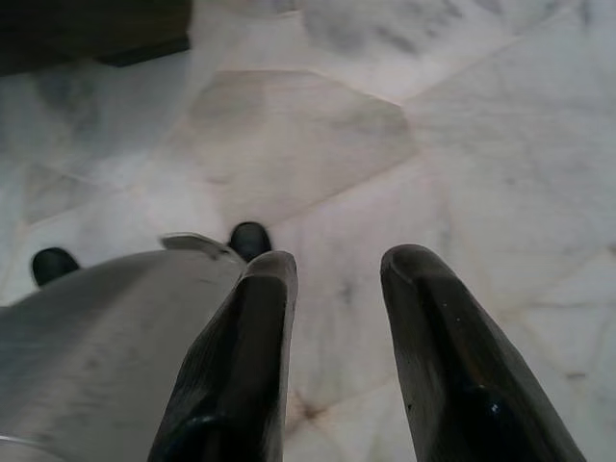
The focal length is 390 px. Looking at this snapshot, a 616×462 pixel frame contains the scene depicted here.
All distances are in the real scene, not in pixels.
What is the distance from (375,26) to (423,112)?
0.511ft

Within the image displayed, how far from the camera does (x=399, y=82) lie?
618mm

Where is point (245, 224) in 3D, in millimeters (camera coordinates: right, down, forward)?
(-97, -2, 617)

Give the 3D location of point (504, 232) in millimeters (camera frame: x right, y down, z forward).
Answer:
(331, 11, 639)

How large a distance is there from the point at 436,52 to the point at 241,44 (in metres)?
0.312

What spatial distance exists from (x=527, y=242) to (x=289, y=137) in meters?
0.434

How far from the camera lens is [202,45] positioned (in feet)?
1.953

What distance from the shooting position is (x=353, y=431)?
2.086 ft

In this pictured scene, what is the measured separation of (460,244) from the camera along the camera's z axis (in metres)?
0.635

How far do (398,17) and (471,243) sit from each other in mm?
384

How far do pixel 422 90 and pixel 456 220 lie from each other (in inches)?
8.61

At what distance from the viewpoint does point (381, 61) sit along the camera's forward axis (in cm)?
61.5

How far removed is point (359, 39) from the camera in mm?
610

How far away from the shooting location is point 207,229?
24.06 inches

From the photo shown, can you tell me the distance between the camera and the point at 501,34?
0.623 metres

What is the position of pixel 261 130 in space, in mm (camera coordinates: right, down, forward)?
(-71, -151, 609)

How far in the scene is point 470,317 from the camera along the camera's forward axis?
2.59 inches

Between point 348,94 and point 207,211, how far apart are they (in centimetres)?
29.2
